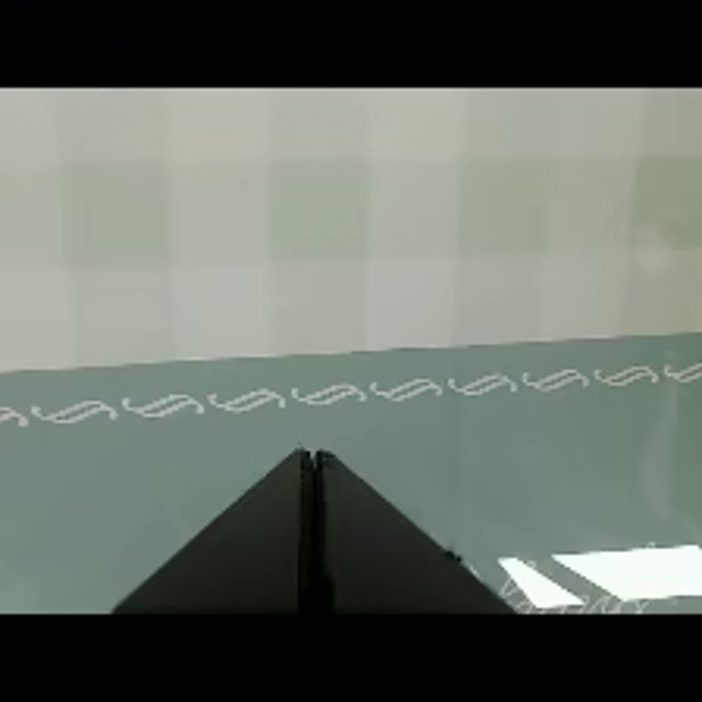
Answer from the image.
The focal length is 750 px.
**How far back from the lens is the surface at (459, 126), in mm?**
309

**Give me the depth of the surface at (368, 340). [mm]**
326

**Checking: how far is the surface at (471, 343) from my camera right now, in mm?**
334

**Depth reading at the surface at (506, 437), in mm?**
349

